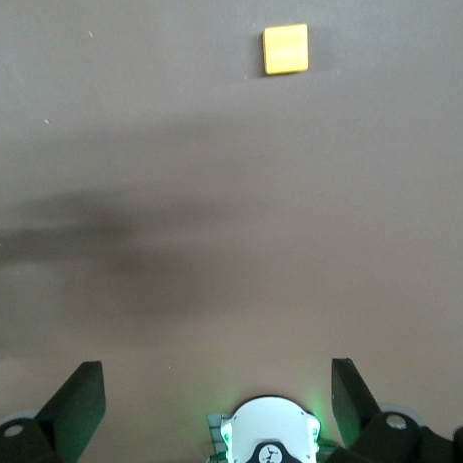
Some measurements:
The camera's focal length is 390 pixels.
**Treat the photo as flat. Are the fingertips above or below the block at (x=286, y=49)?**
below

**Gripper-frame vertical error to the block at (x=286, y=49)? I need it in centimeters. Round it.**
24 up

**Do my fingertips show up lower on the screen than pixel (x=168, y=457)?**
no

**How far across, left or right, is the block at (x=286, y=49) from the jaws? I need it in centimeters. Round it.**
7 to the right

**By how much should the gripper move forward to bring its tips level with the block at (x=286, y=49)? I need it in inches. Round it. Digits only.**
13

